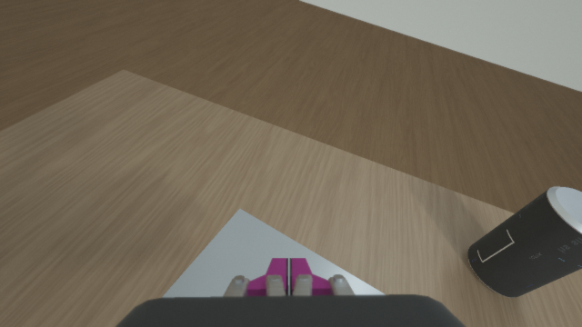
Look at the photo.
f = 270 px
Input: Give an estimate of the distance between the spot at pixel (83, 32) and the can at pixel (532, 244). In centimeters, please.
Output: 285.0 centimetres
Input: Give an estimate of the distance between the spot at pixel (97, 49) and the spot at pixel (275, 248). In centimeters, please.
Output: 238.9 centimetres
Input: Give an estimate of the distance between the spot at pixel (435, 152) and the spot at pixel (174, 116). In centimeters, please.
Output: 195.5 centimetres
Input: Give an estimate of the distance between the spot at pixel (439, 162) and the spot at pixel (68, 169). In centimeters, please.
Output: 201.6 centimetres
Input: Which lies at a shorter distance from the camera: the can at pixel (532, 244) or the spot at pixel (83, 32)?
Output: the can at pixel (532, 244)
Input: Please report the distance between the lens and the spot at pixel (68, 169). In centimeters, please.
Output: 30.2 centimetres
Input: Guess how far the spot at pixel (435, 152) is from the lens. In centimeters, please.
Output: 193.5 centimetres
